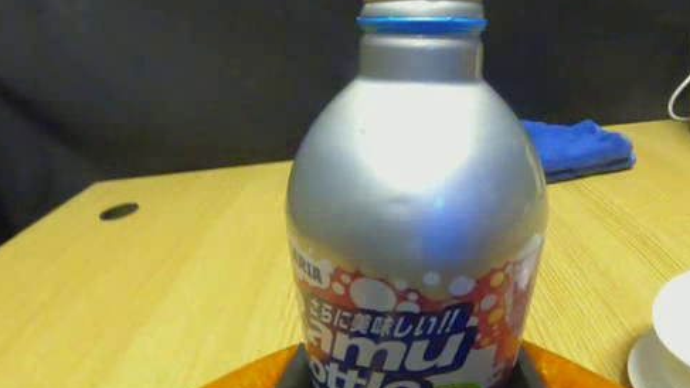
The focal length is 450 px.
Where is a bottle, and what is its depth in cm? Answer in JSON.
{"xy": [415, 187], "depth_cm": 8.0}
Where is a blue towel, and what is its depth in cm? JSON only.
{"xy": [578, 147], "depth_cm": 46.0}
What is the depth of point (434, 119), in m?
0.084
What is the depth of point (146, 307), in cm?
28.1
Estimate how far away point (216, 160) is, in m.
0.611
